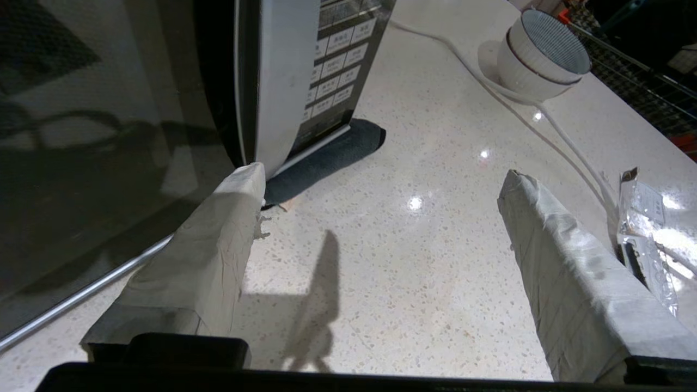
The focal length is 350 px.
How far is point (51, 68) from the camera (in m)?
0.121
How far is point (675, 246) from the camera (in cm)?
42.0
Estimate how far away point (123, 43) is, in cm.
13.2
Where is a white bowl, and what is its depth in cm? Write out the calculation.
Pixel: (548, 48)
Edges: (515, 22), (583, 74)
Size in pixels = √((583 − 515)² + (74 − 22)²) = 86 px
True size ≈ 10.6 cm
Depth = focal length × true size / size in pixels = 350 × 10.6 / 86 = 43.1 cm
